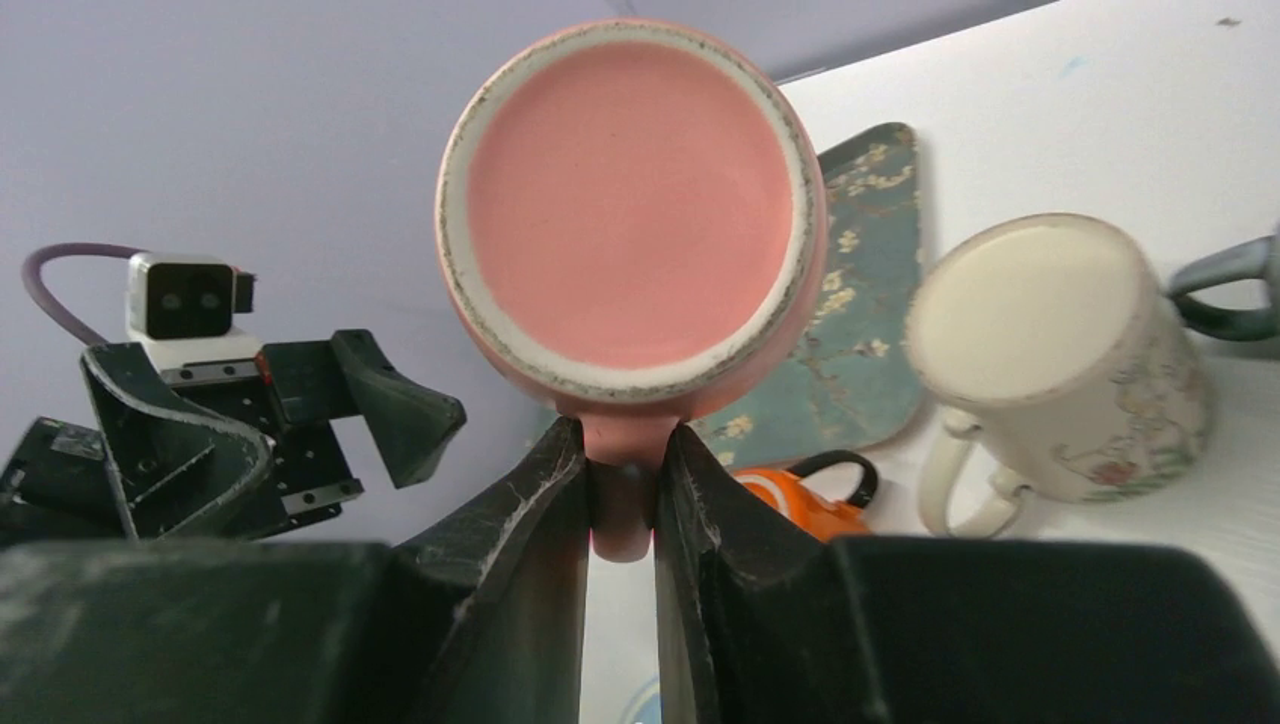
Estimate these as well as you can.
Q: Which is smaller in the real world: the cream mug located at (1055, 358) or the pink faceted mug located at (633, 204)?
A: pink faceted mug
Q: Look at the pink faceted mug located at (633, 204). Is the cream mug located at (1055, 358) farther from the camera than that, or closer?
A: farther
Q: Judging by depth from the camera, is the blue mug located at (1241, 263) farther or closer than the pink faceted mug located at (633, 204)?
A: farther
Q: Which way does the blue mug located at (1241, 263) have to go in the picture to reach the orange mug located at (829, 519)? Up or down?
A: down
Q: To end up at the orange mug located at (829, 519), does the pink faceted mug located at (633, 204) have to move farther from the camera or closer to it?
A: farther
